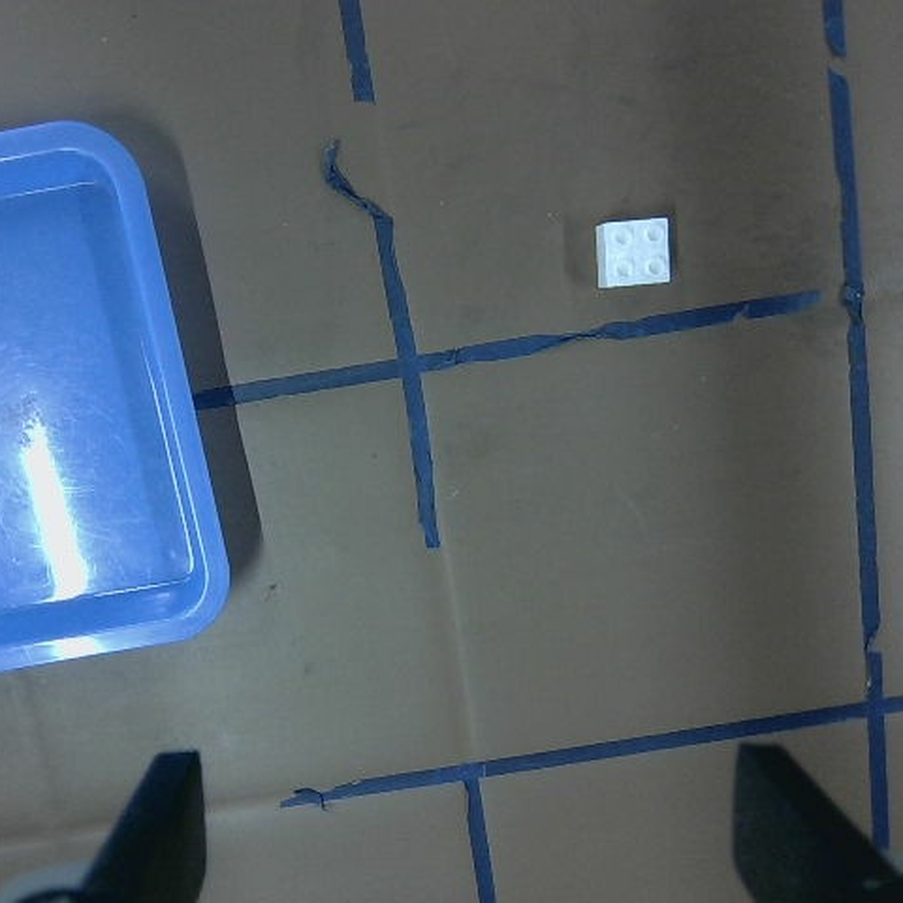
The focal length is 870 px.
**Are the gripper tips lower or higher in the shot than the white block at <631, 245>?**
lower

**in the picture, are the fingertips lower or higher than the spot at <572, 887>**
higher

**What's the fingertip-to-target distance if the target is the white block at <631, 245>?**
approx 33.0 cm

